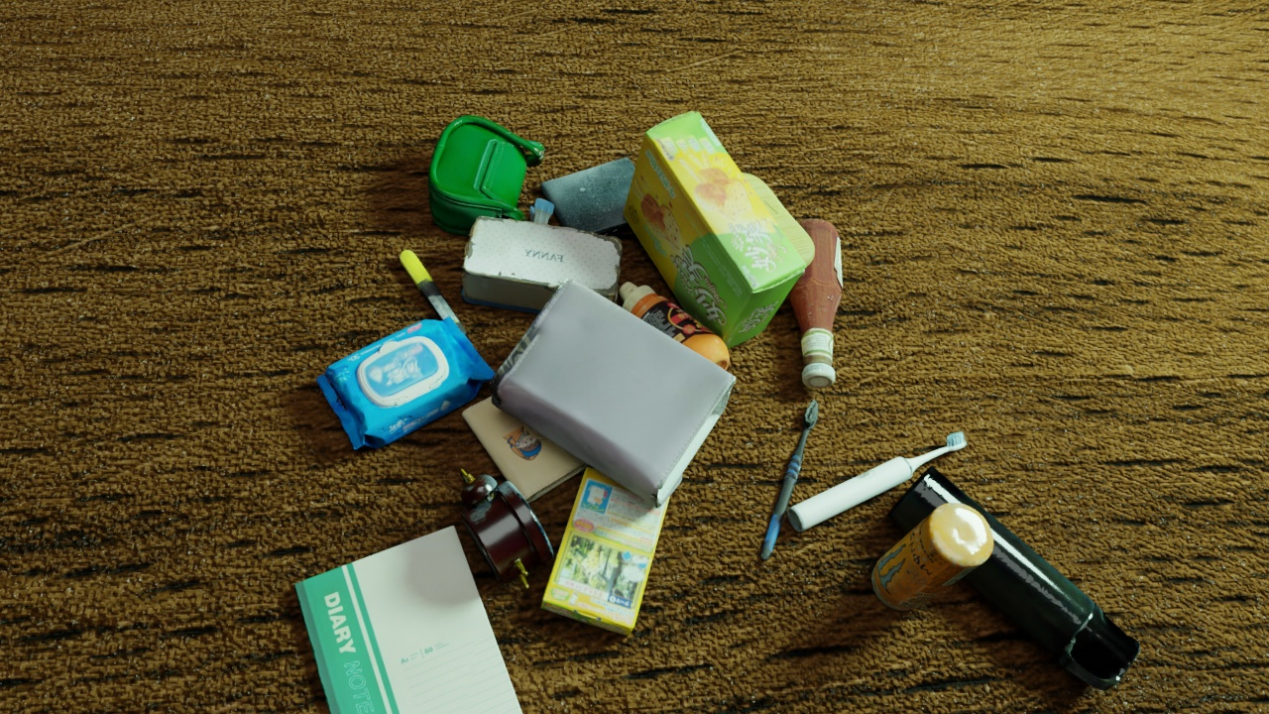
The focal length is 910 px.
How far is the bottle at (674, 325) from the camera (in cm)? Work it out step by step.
Edges: (620, 287), (729, 357)
Real size parallel to the image plane ≈ 14.0 cm
Size in pixels = √((729 - 620)² + (357 - 287)²) = 130 px
Depth = focal length · real size / size in pixels = 910 · 14.0 / 130 = 98.0 cm
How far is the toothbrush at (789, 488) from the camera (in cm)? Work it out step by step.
Edges: (816, 400), (763, 560)
Real size parallel to the image plane ≈ 17.2 cm
Size in pixels = √((816 - 763)² + (560 - 400)²) = 169 px
Depth = focal length · real size / size in pixels = 910 · 17.2 / 169 = 92.6 cm
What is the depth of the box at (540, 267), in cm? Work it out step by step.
Edges: (464, 255), (619, 276)
Real size parallel to the image plane ≈ 17.1 cm
Size in pixels = √((619 - 464)² + (276 - 255)²) = 156 px
Depth = focal length · real size / size in pixels = 910 · 17.1 / 156 = 99.8 cm
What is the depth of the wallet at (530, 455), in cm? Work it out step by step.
Edges: (462, 412), (563, 482)
Real size parallel to the image plane ≈ 12.3 cm
Size in pixels = √((563 - 462)² + (482 - 412)²) = 123 px
Depth = focal length · real size / size in pixels = 910 · 12.3 / 123 = 91.0 cm
